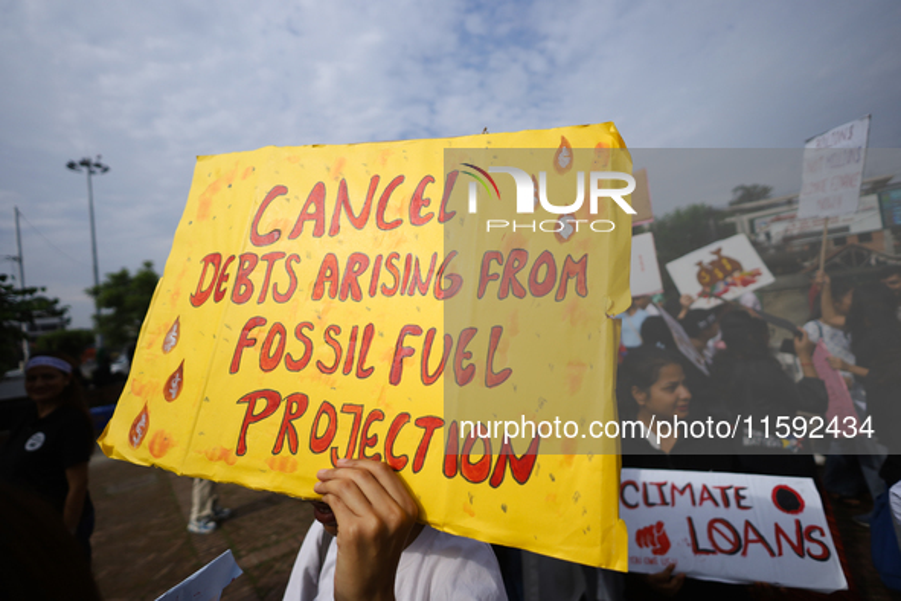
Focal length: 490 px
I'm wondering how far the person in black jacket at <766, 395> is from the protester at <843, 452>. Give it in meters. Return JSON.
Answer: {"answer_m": 0.58}
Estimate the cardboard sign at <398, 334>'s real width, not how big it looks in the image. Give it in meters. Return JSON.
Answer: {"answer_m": 0.63}
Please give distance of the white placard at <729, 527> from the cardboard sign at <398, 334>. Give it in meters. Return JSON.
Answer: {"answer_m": 0.86}
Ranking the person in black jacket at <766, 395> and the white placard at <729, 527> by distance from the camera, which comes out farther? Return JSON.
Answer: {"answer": "person in black jacket"}
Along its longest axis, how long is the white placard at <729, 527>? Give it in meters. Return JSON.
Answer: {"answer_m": 0.46}
